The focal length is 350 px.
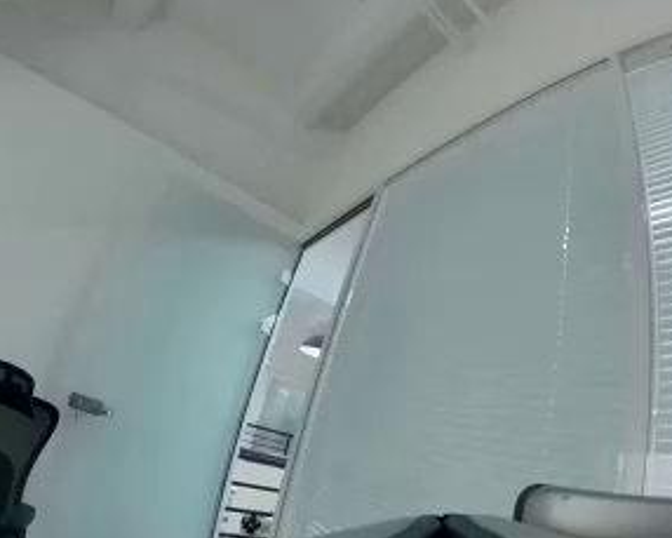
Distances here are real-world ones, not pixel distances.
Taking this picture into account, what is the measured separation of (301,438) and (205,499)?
1115mm

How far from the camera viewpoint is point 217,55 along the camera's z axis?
2773mm

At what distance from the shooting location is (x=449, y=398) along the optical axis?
0.764 m

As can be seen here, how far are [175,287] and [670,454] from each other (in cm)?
233.3

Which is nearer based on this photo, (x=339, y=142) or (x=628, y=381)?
(x=628, y=381)

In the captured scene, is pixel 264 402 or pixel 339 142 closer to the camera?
pixel 264 402

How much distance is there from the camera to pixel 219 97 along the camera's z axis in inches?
106.58

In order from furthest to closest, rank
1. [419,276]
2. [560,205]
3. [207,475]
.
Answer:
1. [207,475]
2. [419,276]
3. [560,205]

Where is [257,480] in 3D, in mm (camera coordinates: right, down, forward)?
(-632, 1456, 2300)

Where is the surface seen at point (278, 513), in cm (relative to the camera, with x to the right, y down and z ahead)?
(-26.1, 88.0, 115.1)

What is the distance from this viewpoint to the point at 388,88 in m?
2.754

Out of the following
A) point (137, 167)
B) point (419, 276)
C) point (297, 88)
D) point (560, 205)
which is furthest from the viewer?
point (297, 88)

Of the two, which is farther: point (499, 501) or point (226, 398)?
point (226, 398)

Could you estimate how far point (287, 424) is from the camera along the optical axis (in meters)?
2.581

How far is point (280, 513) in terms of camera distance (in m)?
1.144

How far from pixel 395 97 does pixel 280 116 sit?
94.5 cm

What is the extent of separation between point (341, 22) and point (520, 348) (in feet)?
8.492

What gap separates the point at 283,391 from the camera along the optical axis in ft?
8.577

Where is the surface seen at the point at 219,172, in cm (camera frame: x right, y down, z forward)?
(-80.6, -66.7, 254.9)

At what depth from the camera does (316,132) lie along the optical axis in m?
3.084

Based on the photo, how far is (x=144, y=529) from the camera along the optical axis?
5.352ft

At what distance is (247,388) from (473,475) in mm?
1815

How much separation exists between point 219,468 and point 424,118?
2279mm
